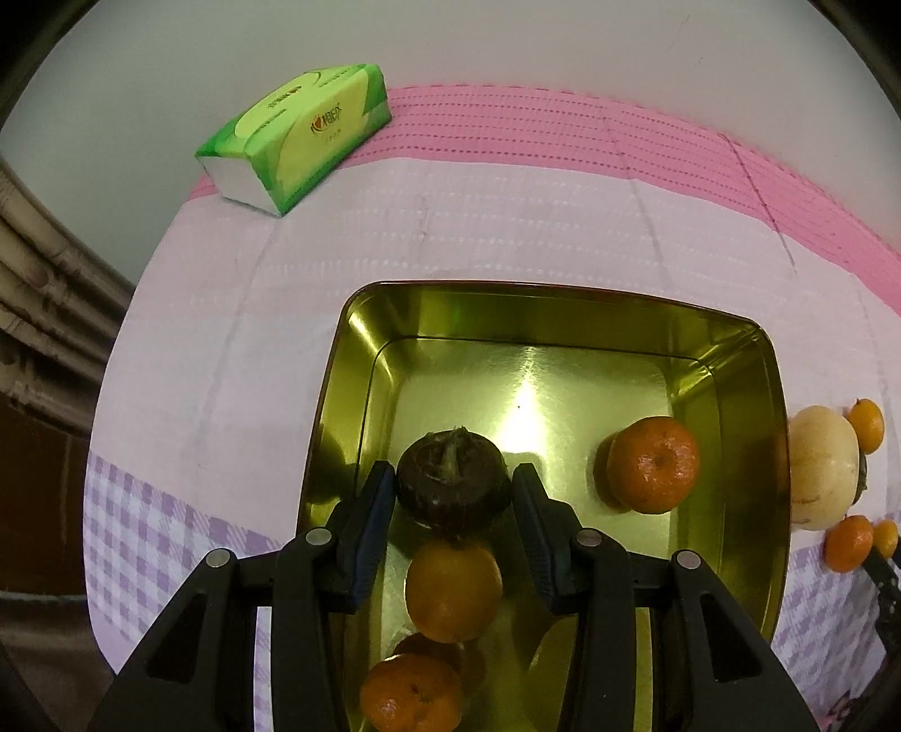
Q1. how wide the dark brown round fruit is, in inches?
A1. 1.5

Q2. Between the mandarin located at (653, 464) and the gold tin located at (540, 307), what's the distance, in inches?
A2. 2.8

Q3. closer one? the green tissue pack / the mandarin
A3. mandarin

